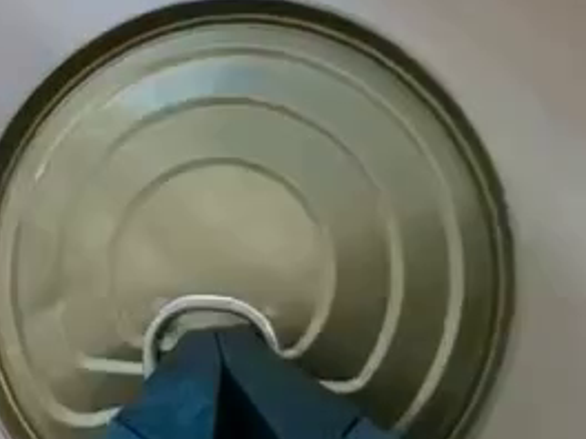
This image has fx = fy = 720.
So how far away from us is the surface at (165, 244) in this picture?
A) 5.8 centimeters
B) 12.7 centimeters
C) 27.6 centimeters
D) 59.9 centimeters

B) 12.7 centimeters

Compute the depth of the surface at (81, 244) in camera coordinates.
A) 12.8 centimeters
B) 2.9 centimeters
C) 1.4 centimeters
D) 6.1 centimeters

A) 12.8 centimeters

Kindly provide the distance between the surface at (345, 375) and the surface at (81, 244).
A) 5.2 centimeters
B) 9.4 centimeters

A) 5.2 centimeters

